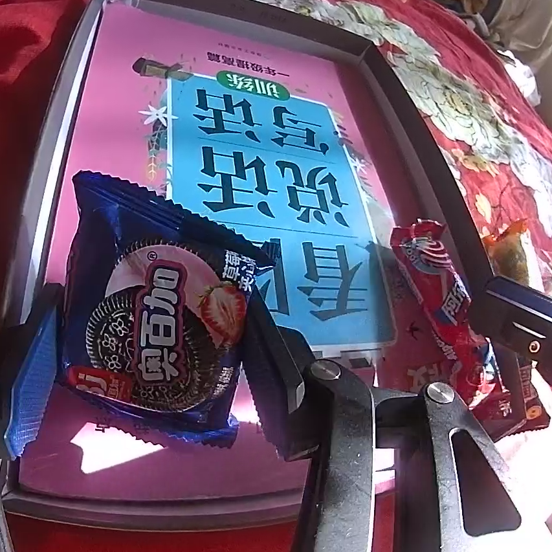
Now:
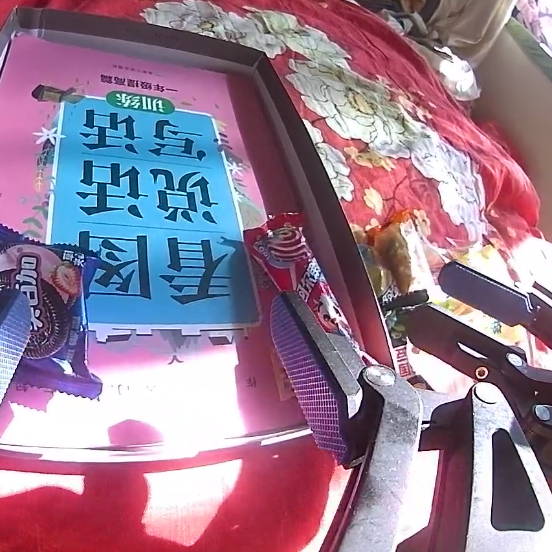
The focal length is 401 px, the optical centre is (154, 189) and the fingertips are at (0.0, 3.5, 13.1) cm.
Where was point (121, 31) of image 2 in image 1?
[225, 7]
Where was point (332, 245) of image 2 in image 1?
[459, 254]
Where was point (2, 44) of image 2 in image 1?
[95, 10]
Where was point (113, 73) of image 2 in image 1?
[220, 51]
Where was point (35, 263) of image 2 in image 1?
[175, 280]
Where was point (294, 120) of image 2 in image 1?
[412, 116]
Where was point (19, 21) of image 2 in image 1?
out of view
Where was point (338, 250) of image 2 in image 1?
[465, 259]
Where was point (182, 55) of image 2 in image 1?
[289, 38]
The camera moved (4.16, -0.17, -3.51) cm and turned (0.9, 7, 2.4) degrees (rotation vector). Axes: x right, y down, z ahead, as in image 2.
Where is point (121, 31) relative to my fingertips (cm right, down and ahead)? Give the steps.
Match in image 1: (225, 7)
Lens distortion: too large to triangulate
Estimated depth ≈ 31.7 cm
Right of the camera ≈ -2.8 cm
Down from the camera ≈ -13.3 cm
Offset = (right, down, depth) - fingertips = (-2.8, -13.3, 31.7) - (0.0, 3.5, 13.1) = (-2.8, -16.8, 18.6) cm
Is that point where the fingertips would close? no
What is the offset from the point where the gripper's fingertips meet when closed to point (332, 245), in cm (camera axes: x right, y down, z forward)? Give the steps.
Match in image 1: (459, 254)
Lens distortion: too large to triangulate
Estimated depth ≈ 23.3 cm
Right of the camera ≈ 11.3 cm
Down from the camera ≈ 3.5 cm
Offset = (right, down, depth) - fingertips = (11.3, 3.5, 23.3) - (0.0, 3.5, 13.1) = (11.3, 0.0, 10.2) cm
Is that point where the fingertips would close? no
